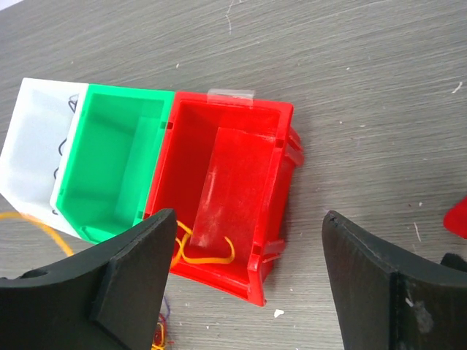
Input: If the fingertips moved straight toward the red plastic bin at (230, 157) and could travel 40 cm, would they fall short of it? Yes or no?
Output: No.
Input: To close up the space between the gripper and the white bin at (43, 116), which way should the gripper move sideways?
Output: Left.
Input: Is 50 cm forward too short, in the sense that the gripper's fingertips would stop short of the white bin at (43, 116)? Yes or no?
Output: No.
